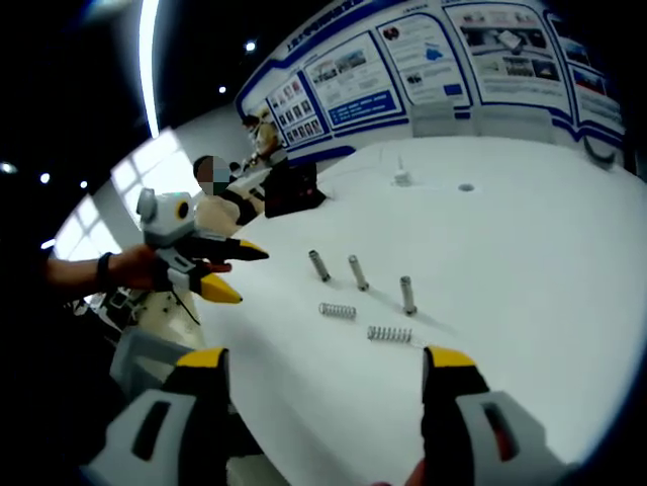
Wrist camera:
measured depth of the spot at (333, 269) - 37cm.
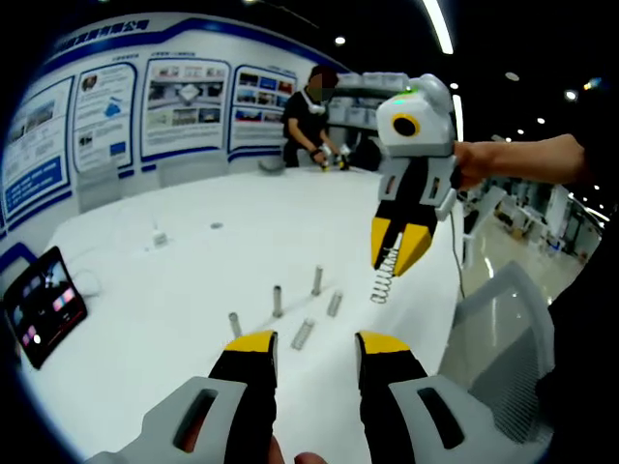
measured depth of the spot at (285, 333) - 27cm.
